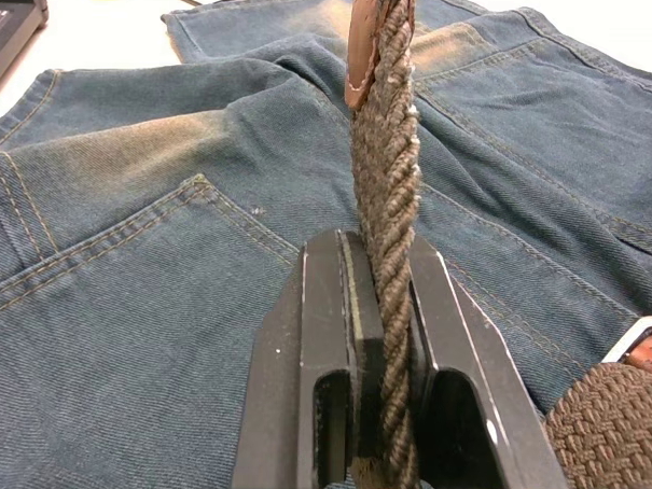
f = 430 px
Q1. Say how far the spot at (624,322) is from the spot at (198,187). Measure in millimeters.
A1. 212

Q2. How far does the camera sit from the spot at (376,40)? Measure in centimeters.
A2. 7.1

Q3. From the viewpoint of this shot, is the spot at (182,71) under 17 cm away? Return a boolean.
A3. False

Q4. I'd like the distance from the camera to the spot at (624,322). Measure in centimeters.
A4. 18.4

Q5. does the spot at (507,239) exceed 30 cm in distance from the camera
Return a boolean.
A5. False

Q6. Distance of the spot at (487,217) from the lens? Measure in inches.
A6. 9.3

